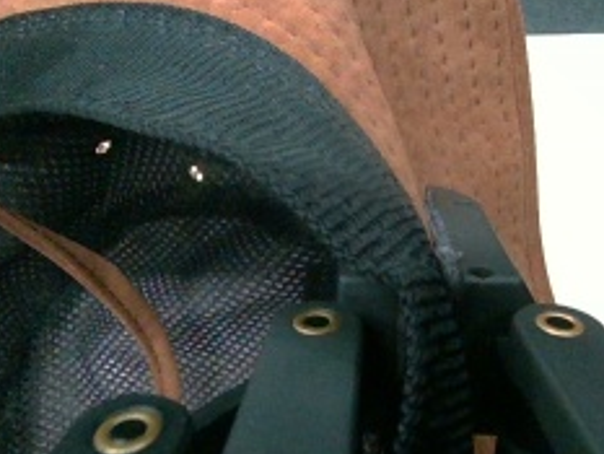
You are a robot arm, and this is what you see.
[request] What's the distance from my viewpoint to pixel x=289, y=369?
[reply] Around 67 millimetres.
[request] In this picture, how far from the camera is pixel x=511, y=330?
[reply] Around 72 millimetres.
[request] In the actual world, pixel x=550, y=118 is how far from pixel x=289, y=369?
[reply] Around 345 millimetres.
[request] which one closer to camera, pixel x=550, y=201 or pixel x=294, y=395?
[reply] Pixel x=294, y=395.
